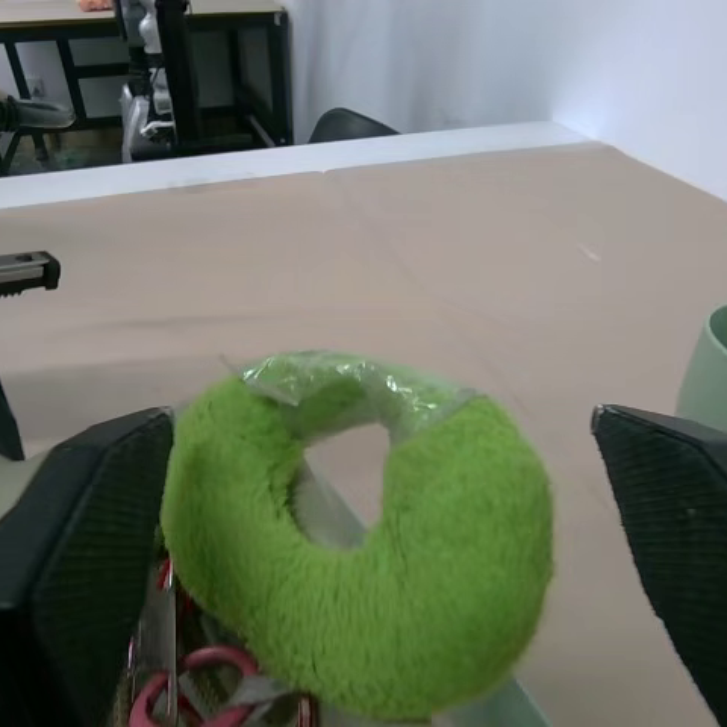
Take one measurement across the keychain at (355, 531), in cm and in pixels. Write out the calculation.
Actual size ~ 5.4 cm
Edge pixels: (316, 696), (396, 366)
Size in pixels = sqrt((396 - 316)**2 + (696 - 366)**2) = 340 px
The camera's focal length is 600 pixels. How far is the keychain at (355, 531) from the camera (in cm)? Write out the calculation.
Distance = focal length * actual size / size in pixels = 600 * 5.4 / 340 = 9.5 cm
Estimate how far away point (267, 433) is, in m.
0.102
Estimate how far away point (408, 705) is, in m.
0.088
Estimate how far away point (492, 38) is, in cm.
93.4
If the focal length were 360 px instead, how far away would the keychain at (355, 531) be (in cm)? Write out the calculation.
Distance = focal length * actual size / size in pixels = 360 * 5.4 / 340 = 5.7 cm
